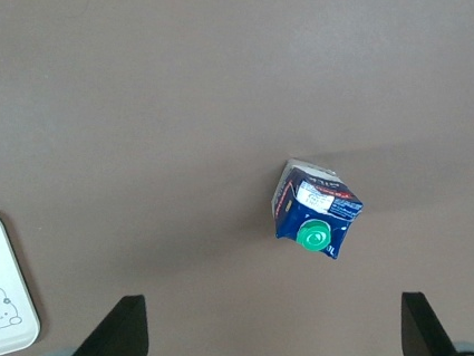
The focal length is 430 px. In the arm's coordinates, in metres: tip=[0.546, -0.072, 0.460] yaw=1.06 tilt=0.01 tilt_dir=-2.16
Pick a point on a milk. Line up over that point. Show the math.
Milk: pixel (316, 209)
Going straight down, the gripper lands at: (296, 147)
Offset right in the picture ≈ 0.023 m
Offset up in the picture ≈ -0.037 m
Picture right, in the arm's axes = (cos(yaw), sin(yaw)) = (cos(1.06), sin(1.06)) = (0.489, 0.872)
Picture up, in the arm's axes = (-sin(yaw), cos(yaw)) = (-0.872, 0.489)
Move = offset right × picture right + offset up × picture up = 0.023 × (0.489, 0.872) + (-0.037) × (-0.872, 0.489) = (0.044, 0.002) m
Target = tip + move = (0.546, -0.072) + (0.044, 0.002) = (0.590, -0.070) m
Length of the move = √(0.044² + 0.002²) = 0.044 m
Lined up before the move (within 0.02 m)? 0.044 ≥ 0.02, so no
